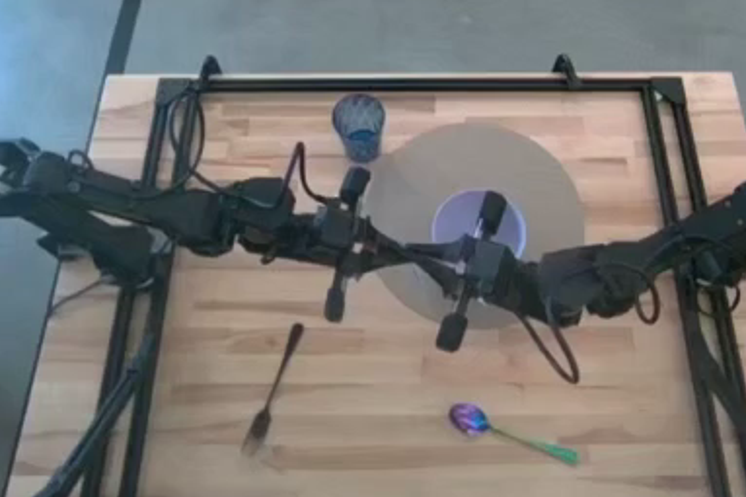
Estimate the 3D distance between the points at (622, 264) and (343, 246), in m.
0.311
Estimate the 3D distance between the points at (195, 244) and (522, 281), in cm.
38.1
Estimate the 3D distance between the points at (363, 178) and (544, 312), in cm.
26.4
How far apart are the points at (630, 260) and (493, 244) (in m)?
0.163
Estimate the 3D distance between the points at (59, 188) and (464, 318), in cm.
46.2
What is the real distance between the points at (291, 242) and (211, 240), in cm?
9.1
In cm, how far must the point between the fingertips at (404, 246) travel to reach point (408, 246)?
0.8
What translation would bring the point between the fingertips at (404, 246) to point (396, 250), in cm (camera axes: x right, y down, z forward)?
-1.0, 0.7, 1.9
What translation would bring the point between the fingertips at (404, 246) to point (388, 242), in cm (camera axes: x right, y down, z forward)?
-1.9, -0.3, 1.7
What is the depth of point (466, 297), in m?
0.711
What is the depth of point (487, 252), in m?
0.653
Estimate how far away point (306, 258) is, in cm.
74.3
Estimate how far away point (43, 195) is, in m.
0.664
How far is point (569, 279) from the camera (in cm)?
61.8
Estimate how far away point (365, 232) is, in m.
0.740
